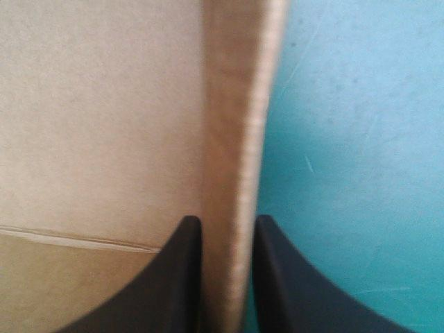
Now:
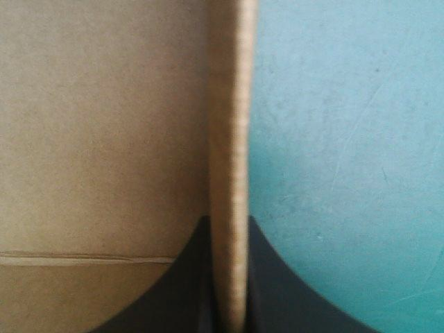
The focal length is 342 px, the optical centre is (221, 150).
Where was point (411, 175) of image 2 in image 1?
[339, 165]
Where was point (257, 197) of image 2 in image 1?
[170, 187]
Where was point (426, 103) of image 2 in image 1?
[353, 81]
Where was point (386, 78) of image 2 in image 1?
[304, 53]
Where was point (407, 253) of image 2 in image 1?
[339, 250]
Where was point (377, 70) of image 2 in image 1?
[293, 44]
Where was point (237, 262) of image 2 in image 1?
moved
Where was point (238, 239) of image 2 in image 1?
moved
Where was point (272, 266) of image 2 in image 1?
on the gripper
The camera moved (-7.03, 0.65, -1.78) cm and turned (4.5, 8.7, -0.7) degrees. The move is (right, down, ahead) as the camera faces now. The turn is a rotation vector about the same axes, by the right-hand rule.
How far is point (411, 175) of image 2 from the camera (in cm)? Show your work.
In image 1: (339, 165)
Lens distortion: small
With the camera's turn undone = (339, 165) rotated by (-4.5, -8.7, 0.7) degrees = (284, 192)
Disparity in x = 284 - 411 = -127 px
Pixels from centre = 284 - 221 = 63 px
Depth = (focal length × move right - pixels from centre × move ahead) / disparity = (342 × (-7.03) - 63 × (-1.78)) / (-127) = (-2404.26 - (-112.14)) / (-127) = -2292.12 / (-127) = 18.0 cm
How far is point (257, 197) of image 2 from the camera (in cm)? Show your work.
In image 1: (170, 187)
Lens distortion: small
With the camera's turn undone = (170, 187) rotated by (-4.5, -8.7, 0.7) degrees = (114, 215)
Disparity in x = 114 - 257 = -143 px
Pixels from centre = 114 - 221 = -107 px
Depth = (focal length × move right - pixels from centre × move ahead) / disparity = (342 × (-7.03) - (-107) × (-1.78)) / (-143) = (-2404.26 - 190.46) / (-143) = -2594.72 / (-143) = 18.1 cm
